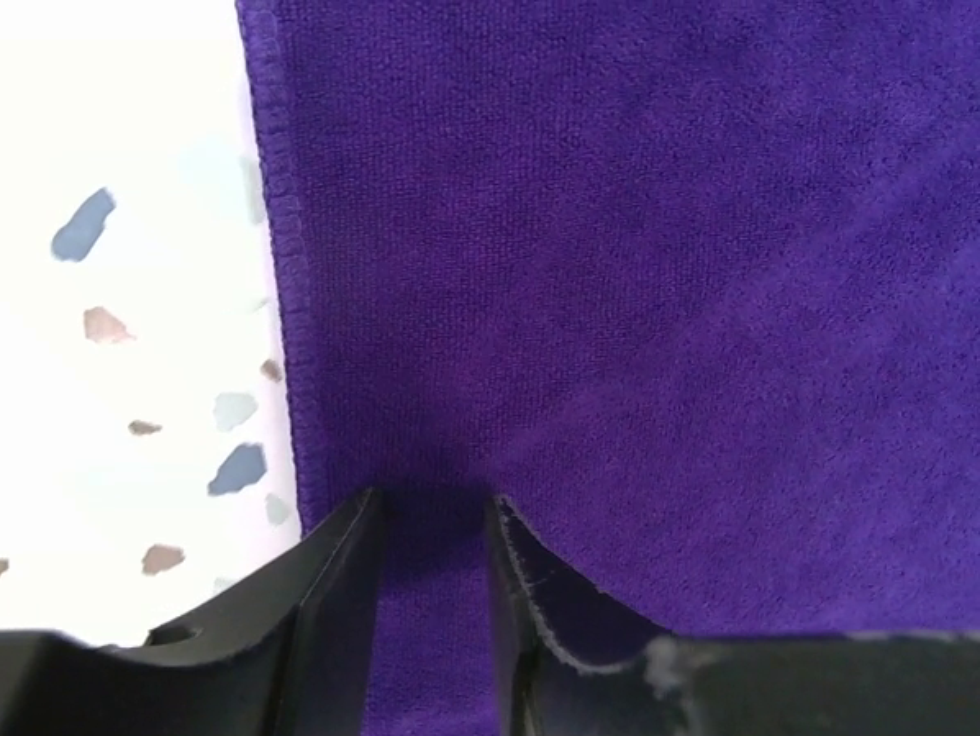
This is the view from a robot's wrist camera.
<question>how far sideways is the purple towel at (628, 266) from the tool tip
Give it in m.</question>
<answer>0.044 m right.</answer>
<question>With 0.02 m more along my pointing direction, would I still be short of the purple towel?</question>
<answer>Yes.</answer>
